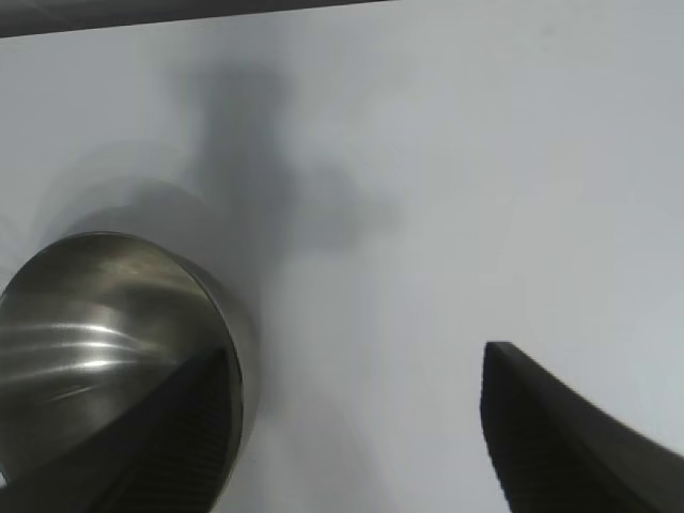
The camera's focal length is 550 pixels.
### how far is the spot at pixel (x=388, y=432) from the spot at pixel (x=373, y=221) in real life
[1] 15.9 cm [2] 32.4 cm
1

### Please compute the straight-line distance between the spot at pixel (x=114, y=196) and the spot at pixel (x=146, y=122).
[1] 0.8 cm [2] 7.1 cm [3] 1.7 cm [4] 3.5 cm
2

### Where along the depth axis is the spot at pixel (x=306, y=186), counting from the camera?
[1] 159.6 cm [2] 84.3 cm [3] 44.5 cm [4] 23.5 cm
3

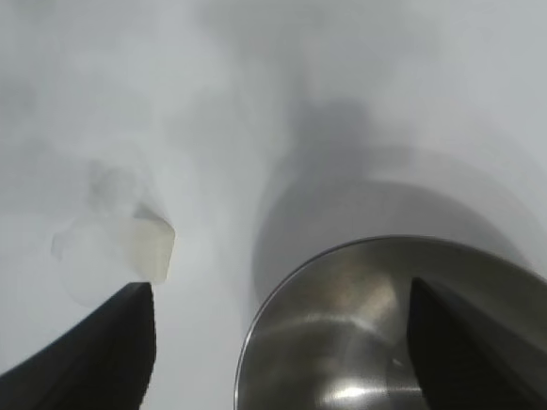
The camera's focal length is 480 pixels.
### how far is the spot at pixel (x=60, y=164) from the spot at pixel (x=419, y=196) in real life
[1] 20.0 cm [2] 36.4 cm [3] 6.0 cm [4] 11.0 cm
2

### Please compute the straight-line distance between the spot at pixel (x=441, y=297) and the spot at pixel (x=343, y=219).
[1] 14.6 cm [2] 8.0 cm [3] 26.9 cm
3

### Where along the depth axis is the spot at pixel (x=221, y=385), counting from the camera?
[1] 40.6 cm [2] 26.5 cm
1

